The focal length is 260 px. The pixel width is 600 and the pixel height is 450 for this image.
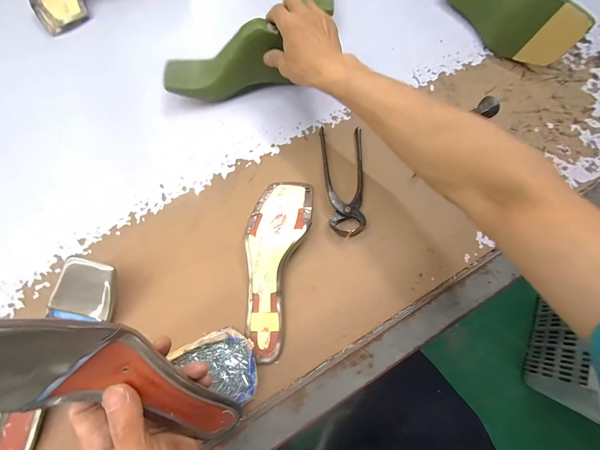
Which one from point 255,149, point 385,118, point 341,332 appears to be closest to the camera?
point 385,118

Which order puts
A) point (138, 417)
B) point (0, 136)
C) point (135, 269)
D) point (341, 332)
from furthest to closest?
point (0, 136), point (135, 269), point (341, 332), point (138, 417)

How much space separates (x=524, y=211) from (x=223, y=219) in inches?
12.78

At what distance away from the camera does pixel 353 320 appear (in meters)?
0.315

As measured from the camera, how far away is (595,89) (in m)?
0.400

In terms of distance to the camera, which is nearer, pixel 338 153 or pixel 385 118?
pixel 385 118

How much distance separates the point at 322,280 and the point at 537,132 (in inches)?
15.18

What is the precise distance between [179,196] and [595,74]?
2.206ft

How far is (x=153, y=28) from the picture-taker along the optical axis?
55.0cm

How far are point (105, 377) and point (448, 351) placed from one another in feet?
3.636

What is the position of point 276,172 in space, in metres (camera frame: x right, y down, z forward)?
(-0.034, -0.078, 0.382)

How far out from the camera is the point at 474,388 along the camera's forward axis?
0.919 meters

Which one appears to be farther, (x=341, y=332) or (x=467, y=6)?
(x=467, y=6)

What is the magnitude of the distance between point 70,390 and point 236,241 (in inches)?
8.07

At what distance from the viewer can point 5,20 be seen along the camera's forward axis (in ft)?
1.624

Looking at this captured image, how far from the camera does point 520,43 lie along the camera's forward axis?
407 millimetres

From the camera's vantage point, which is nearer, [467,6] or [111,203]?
[111,203]

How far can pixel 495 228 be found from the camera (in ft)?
0.716

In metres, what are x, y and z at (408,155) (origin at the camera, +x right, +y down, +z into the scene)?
(0.113, -0.073, 0.269)

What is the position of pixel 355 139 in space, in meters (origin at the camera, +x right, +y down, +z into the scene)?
(0.084, -0.129, 0.391)

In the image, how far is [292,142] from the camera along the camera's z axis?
0.399 metres

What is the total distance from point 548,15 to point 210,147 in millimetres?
528

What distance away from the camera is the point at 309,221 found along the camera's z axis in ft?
1.083
